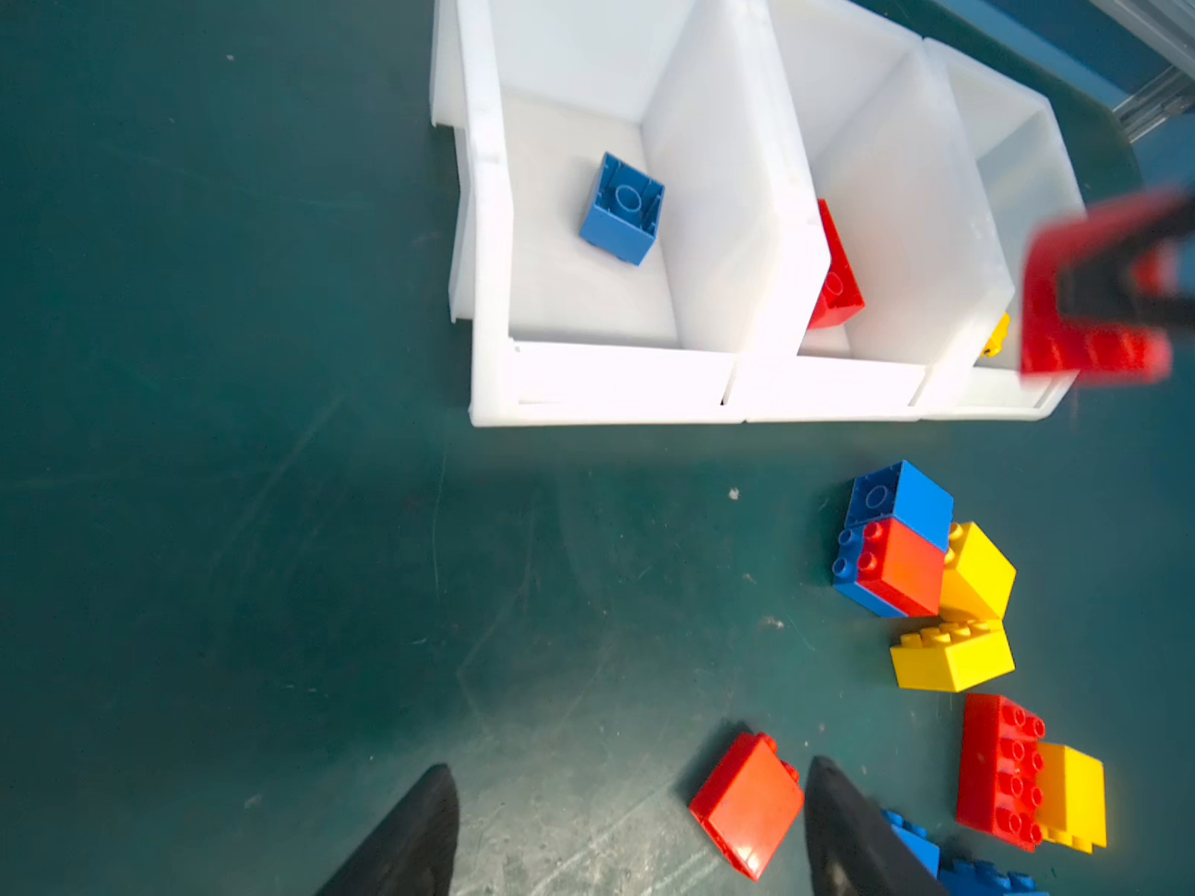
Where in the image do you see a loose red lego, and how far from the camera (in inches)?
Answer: (747, 803), 8 inches
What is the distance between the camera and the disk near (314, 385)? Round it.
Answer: I can't see the disk here.
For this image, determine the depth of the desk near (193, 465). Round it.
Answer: Around 6 inches.
